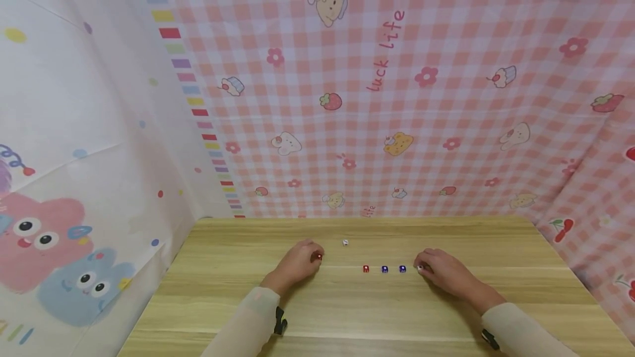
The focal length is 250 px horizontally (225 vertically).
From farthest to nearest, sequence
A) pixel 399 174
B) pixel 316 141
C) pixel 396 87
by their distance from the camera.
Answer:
pixel 399 174 > pixel 316 141 > pixel 396 87

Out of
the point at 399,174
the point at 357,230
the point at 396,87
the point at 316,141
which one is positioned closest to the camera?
the point at 396,87

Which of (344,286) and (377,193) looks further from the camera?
(377,193)

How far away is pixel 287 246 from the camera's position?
0.703 m

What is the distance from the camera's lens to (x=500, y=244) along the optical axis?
65.0 cm

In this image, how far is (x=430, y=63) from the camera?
447 millimetres

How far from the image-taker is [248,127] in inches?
22.06

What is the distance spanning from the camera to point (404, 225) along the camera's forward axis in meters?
0.731

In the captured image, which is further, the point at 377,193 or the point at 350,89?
the point at 377,193

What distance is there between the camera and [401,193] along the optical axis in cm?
68.4

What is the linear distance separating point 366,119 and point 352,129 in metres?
0.040

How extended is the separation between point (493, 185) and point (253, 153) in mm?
616

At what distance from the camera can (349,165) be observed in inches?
24.51

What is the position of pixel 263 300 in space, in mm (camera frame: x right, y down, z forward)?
(-105, 256, 465)

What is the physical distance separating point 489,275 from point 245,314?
556mm

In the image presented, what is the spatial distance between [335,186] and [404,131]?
0.241 m

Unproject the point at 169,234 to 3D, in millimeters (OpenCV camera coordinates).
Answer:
(-396, 163, 654)

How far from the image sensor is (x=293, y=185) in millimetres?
682

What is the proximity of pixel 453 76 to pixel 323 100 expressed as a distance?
9.67 inches

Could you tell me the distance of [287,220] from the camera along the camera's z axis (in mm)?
782

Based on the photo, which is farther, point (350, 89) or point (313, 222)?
point (313, 222)

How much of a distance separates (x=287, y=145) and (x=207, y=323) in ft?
1.559

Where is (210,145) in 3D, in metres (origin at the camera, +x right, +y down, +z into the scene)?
(-0.268, -0.089, 0.607)
